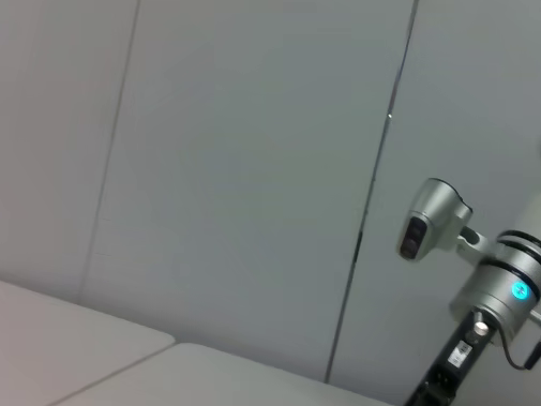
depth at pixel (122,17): 92.8 cm
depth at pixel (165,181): 92.5 cm
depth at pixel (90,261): 96.3 cm
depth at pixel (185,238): 92.1 cm
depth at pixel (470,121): 81.1 cm
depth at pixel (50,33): 95.8 cm
